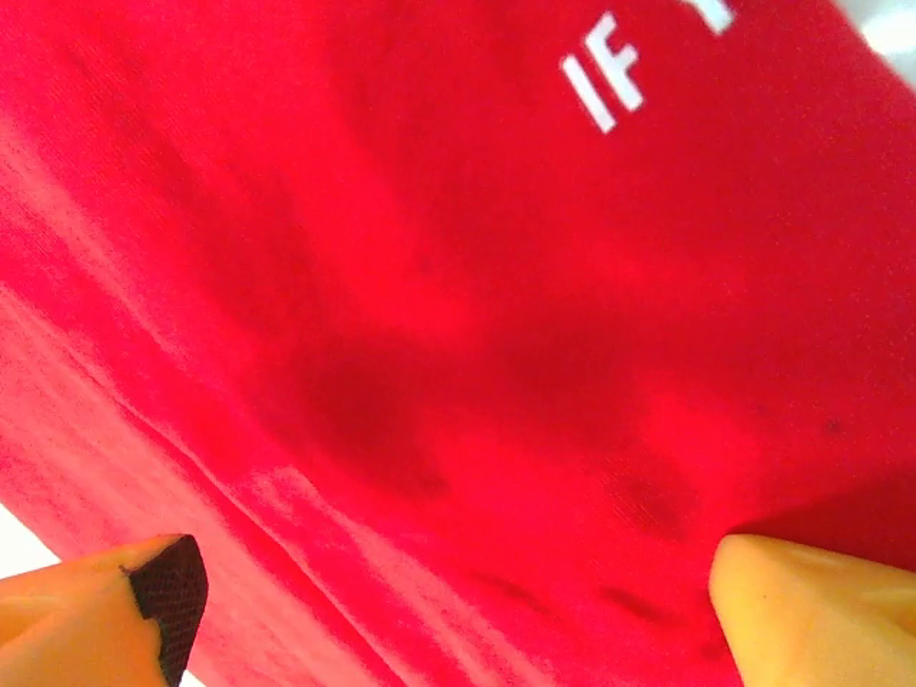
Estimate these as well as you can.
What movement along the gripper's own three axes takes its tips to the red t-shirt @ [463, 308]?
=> 0.000 m right, 0.042 m up and 0.008 m forward
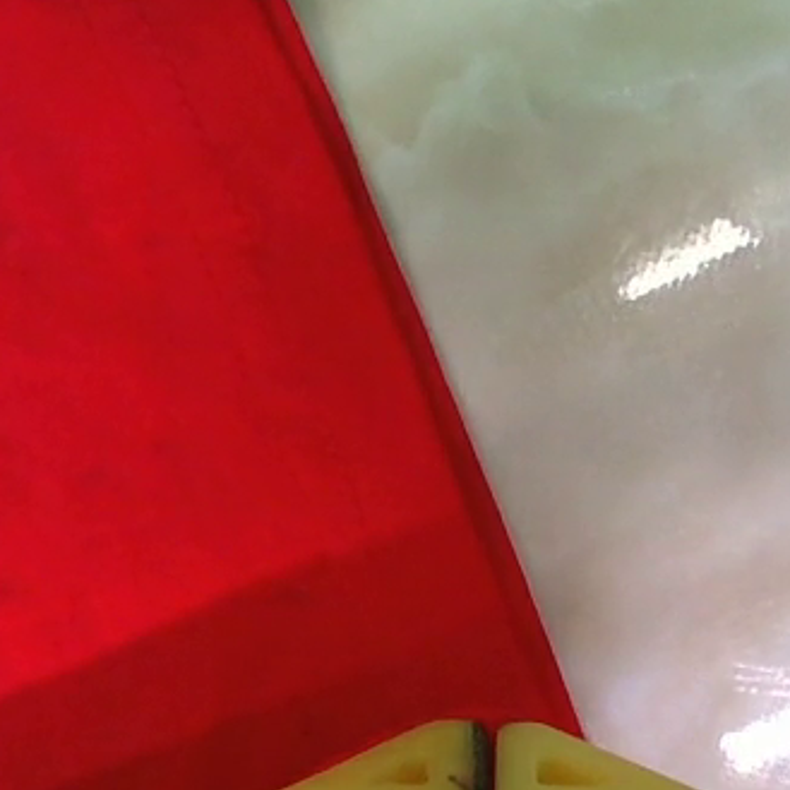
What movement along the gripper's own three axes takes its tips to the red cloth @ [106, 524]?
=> 0.052 m left, 0.003 m up and 0.040 m forward
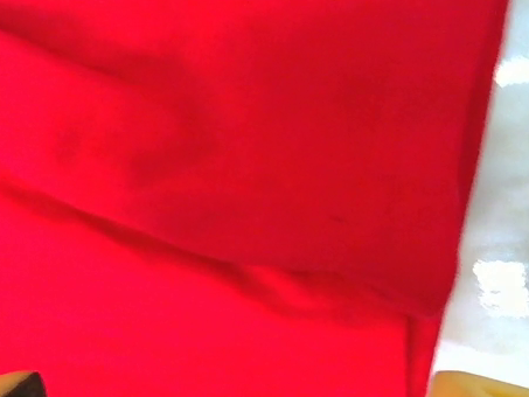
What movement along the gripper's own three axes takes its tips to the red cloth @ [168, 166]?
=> 0.019 m left, 0.030 m up and 0.053 m forward
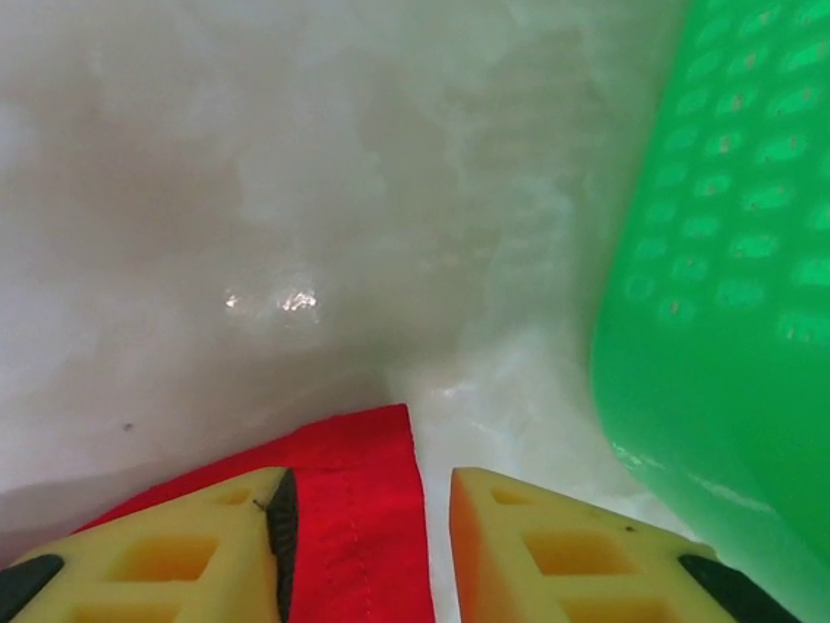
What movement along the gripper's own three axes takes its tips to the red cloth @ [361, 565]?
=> 0.002 m left, 0.029 m down and 0.009 m forward
